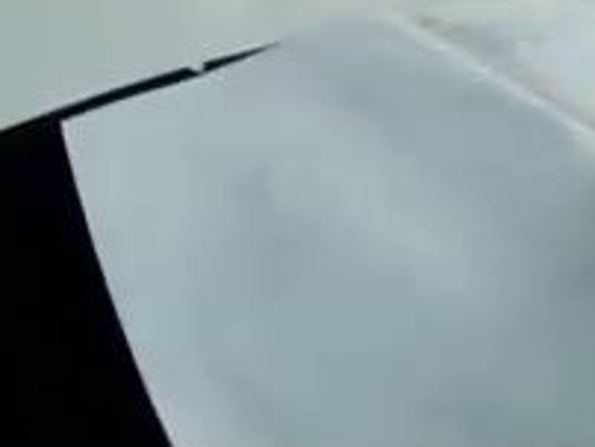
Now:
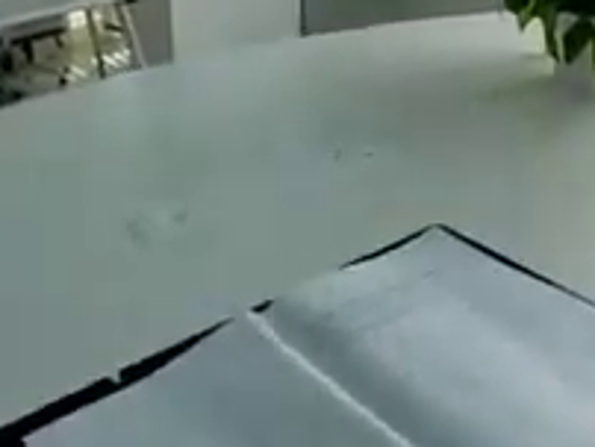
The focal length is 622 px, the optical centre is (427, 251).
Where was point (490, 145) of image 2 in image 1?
out of view
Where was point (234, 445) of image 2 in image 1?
[335, 124]
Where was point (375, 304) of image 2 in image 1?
[520, 24]
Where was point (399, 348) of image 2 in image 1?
[552, 57]
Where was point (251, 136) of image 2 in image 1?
out of view
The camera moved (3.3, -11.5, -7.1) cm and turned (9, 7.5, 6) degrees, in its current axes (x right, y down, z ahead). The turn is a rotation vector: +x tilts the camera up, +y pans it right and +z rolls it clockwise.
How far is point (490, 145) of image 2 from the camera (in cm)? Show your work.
Match in image 1: out of view, so can't triangulate
Estimated depth ≈ 72.2 cm
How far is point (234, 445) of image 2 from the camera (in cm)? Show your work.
Match in image 1: (335, 124)
Lens distortion: too large to triangulate
Estimated depth ≈ 32.2 cm
